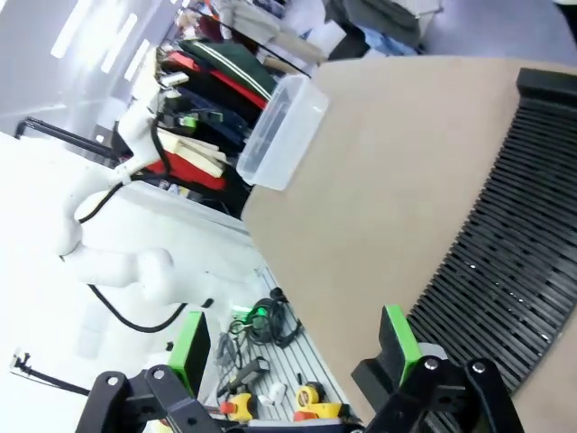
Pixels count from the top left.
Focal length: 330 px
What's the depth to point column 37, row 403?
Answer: 172.6 cm
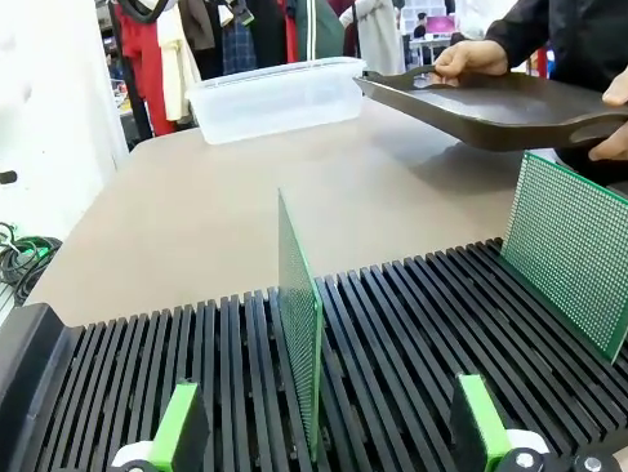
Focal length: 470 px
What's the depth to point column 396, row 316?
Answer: 25.8 cm
